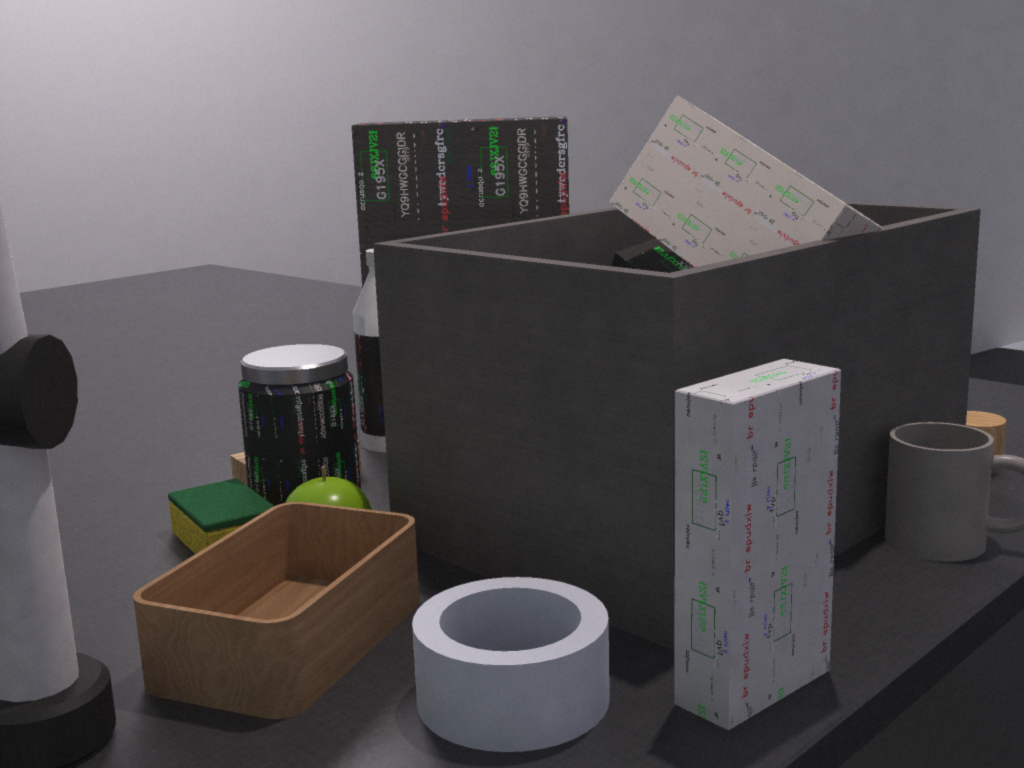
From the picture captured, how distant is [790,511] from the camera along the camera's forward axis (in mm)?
596

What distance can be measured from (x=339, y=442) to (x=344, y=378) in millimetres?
50

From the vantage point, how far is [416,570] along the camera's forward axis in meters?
0.74

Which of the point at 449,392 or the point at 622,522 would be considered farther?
the point at 449,392

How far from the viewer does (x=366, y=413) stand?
3.497 feet

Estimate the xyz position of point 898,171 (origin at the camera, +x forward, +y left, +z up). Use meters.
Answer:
(4.607, -1.535, 0.844)

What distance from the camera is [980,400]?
45.90 inches

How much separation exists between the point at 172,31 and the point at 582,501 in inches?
99.83

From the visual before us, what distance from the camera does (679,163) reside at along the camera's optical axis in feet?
2.68

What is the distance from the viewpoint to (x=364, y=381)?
1058 millimetres

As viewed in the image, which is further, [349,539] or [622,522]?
[349,539]

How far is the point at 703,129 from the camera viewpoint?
809 mm

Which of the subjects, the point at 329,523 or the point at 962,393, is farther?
the point at 962,393

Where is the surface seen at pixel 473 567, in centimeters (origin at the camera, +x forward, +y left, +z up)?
(79.7, 2.6, -12.6)

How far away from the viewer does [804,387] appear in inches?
23.05

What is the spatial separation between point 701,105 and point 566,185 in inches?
118.64

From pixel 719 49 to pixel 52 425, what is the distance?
12.120 feet
